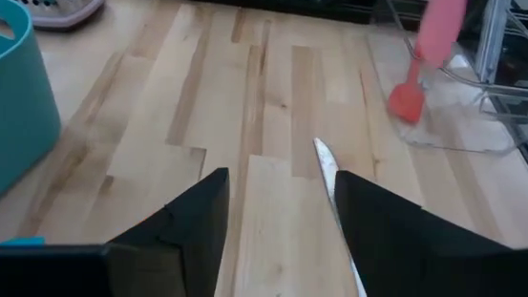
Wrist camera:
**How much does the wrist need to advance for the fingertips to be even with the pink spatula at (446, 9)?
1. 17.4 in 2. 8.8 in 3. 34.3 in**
2

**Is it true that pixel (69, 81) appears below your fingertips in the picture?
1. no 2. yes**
1

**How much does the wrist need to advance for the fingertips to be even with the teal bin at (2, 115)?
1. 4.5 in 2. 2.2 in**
1

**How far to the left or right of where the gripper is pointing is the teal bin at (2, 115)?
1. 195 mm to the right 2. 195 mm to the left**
2

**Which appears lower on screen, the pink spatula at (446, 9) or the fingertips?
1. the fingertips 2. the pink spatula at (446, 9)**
1

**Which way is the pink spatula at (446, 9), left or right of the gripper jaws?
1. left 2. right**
2

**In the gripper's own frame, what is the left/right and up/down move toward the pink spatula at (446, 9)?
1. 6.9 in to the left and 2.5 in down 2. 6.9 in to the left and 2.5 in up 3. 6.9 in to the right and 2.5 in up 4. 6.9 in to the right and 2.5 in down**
3

